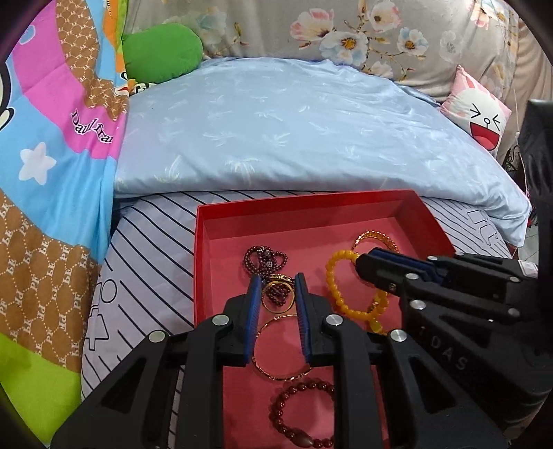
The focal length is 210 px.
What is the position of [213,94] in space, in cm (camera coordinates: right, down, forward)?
(-14.1, -28.9, 39.4)

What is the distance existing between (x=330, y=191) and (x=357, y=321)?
15.7 cm

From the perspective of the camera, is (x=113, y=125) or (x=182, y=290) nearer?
(x=182, y=290)

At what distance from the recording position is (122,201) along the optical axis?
0.750 feet

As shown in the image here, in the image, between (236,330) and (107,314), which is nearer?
(236,330)

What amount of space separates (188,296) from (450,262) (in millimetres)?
204

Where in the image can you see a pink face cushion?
(480, 117)

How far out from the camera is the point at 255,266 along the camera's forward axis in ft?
0.62

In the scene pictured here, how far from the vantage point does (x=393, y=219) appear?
24.2 cm

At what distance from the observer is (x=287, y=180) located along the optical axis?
0.767ft

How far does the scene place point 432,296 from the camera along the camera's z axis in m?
0.08

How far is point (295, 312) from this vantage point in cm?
16.8

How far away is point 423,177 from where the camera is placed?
0.26 metres

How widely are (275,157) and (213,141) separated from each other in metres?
0.09

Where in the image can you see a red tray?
[204,262]

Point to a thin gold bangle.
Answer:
[272, 374]

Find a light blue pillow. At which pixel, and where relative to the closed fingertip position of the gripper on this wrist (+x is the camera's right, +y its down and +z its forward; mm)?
(294, 127), offset (28, -184, 172)

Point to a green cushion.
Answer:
(159, 51)

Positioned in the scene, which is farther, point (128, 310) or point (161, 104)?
point (161, 104)

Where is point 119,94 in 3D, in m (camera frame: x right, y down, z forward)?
(-0.353, -0.294, 0.312)

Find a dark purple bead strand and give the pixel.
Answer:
[264, 259]

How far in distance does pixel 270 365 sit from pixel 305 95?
50.0 centimetres

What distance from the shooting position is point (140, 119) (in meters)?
0.31
